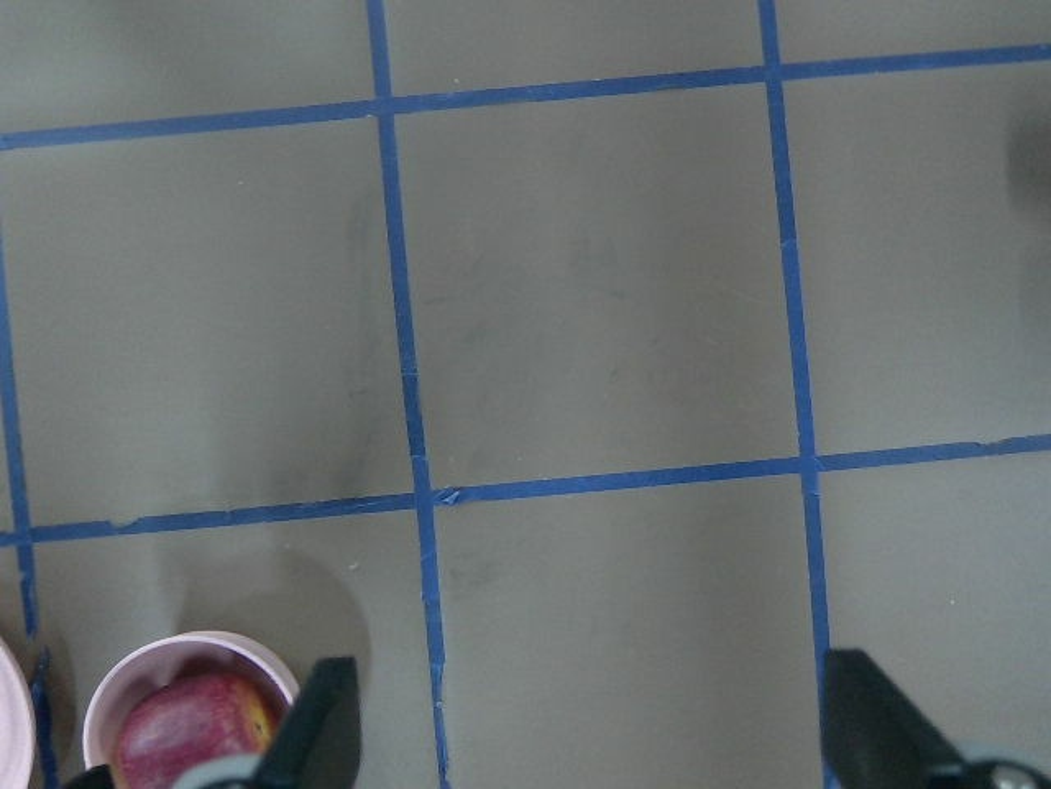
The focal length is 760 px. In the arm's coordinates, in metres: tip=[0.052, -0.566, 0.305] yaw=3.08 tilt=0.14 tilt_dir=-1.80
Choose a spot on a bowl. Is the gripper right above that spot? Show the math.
Bowl: pixel (161, 661)
Where the gripper would land: (543, 510)
Error right in the picture ≈ -0.222 m
Error up in the picture ≈ -0.079 m
Picture right, in the arm's axes = (cos(yaw), sin(yaw)) = (cos(3.08), sin(3.08)) = (-0.998, 0.062)
Picture up, in the arm's axes = (-sin(yaw), cos(yaw)) = (-0.062, -0.998)
Move = error right * picture right + error up * picture up = -0.222 * (-0.998, 0.062) + (-0.079) * (-0.062, -0.998) = (0.226, 0.065) m
New position = tip + move = (0.052, -0.566) + (0.226, 0.065) = (0.278, -0.501) m
Length of the move = sqrt(0.226^2 + 0.065^2) = 0.235 m
Lined up (within 0.02 m)? 0.235 >= 0.02, so no
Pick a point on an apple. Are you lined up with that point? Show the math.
Apple: pixel (202, 719)
Where the gripper would land: (543, 510)
Error right in the picture ≈ -0.185 m
Error up in the picture ≈ -0.100 m
Picture right, in the arm's axes = (cos(yaw), sin(yaw)) = (cos(3.08), sin(3.08)) = (-0.998, 0.062)
Picture up, in the arm's axes = (-sin(yaw), cos(yaw)) = (-0.062, -0.998)
Move = error right * picture right + error up * picture up = -0.185 * (-0.998, 0.062) + (-0.100) * (-0.062, -0.998) = (0.191, 0.088) m
New position = tip + move = (0.052, -0.566) + (0.191, 0.088) = (0.243, -0.478) m
Length of the move = sqrt(0.191^2 + 0.088^2) = 0.210 m
Lined up (within 0.02 m)? 0.210 >= 0.02, so no
